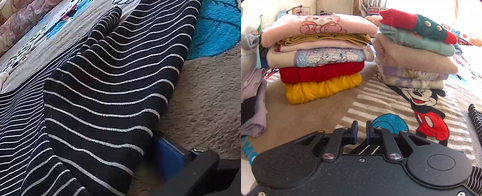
* **distance camera to pixel (114, 107):** 0.18 m
* **pixel (64, 71) depth value:** 0.22 m
* **pixel (129, 81) distance to camera:** 0.19 m
* **depth separation pixel (173, 74) to pixel (56, 113):** 0.03 m
